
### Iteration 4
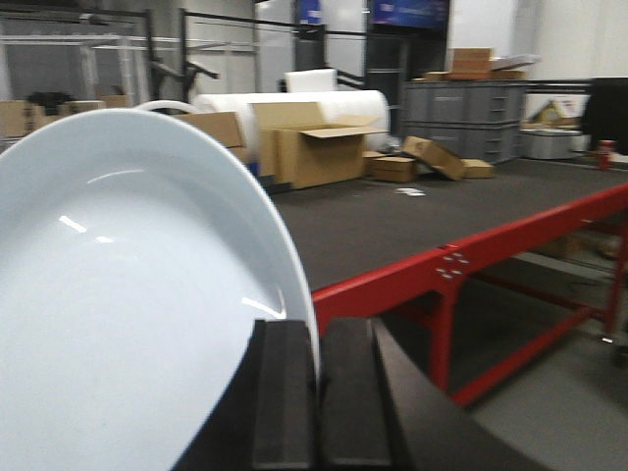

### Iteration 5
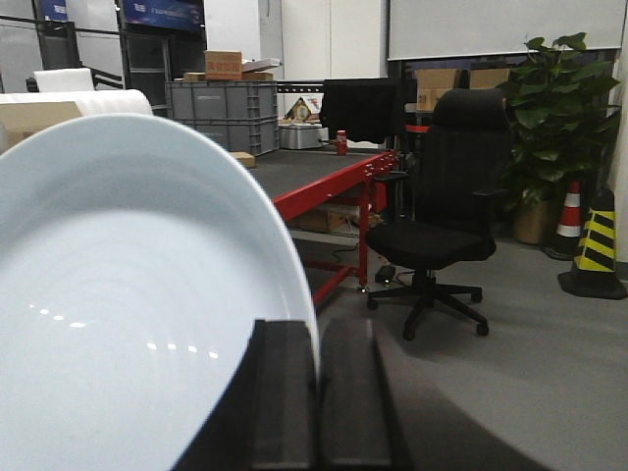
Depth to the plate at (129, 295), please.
17.2 centimeters
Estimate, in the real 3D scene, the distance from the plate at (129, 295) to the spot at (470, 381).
196.2 centimeters
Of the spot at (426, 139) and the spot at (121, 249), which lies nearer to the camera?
the spot at (121, 249)
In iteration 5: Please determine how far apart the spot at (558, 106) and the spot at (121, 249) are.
322.3 centimeters
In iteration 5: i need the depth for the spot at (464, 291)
250.4 centimeters
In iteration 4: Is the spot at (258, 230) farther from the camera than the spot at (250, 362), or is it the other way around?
the spot at (258, 230)
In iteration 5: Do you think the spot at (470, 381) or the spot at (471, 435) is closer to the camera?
the spot at (471, 435)
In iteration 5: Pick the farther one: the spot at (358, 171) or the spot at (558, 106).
the spot at (558, 106)
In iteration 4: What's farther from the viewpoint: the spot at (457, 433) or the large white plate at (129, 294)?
the large white plate at (129, 294)
